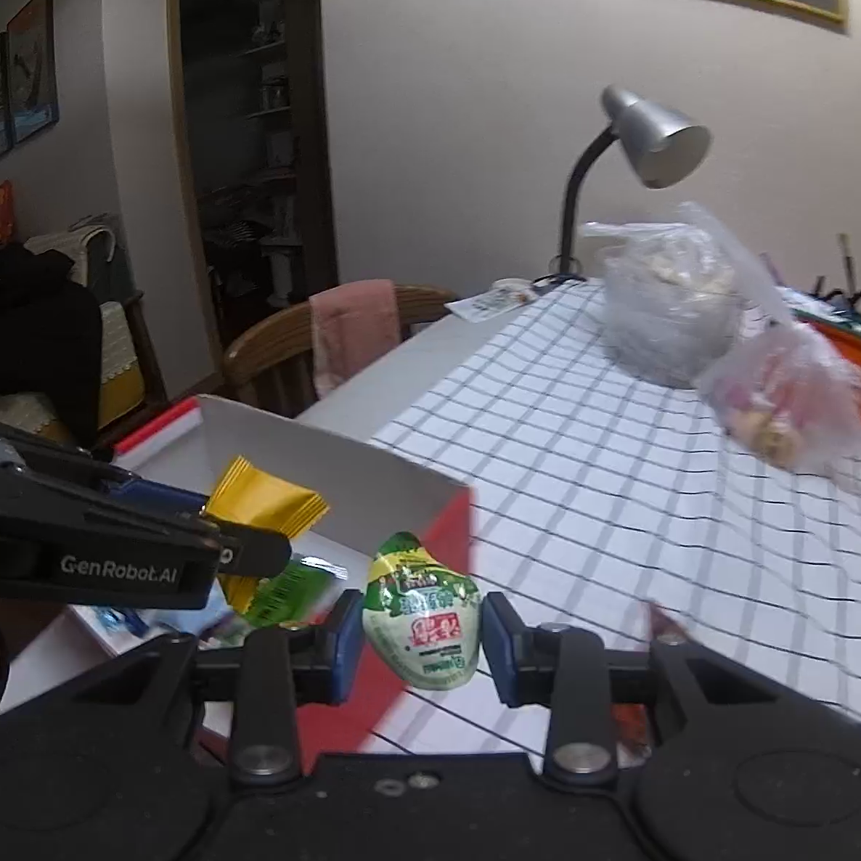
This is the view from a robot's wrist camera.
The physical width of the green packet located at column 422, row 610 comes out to 0.037 m.
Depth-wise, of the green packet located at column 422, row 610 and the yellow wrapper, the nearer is the green packet.
